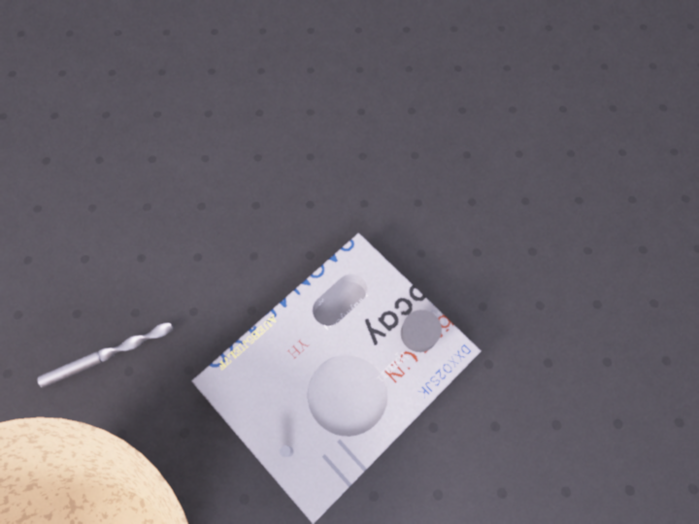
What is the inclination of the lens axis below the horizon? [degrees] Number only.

70

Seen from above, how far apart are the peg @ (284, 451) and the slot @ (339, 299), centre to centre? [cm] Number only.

6.9

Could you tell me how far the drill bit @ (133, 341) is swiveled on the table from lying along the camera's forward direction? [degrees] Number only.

64

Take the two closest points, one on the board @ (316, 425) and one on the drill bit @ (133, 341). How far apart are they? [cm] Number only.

2.9

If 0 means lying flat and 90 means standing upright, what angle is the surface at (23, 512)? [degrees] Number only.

65

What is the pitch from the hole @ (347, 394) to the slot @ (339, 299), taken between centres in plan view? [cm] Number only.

4.3

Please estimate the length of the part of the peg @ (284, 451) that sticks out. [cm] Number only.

1.5

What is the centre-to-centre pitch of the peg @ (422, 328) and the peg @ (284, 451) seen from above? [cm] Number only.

7.6

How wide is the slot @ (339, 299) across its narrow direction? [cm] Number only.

1.5

